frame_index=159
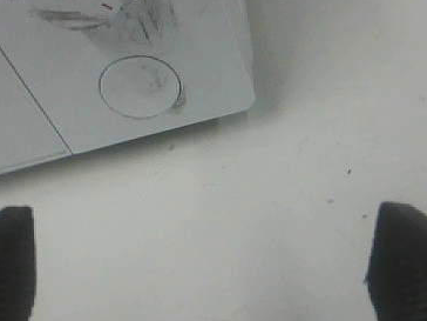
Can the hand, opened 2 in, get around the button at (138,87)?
Yep

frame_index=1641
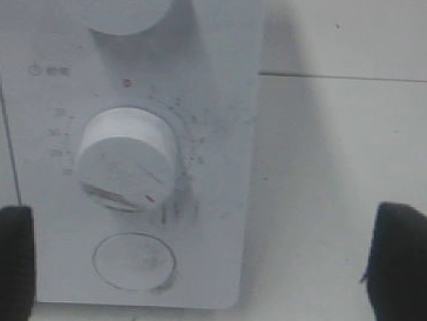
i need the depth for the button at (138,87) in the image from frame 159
10.2 in

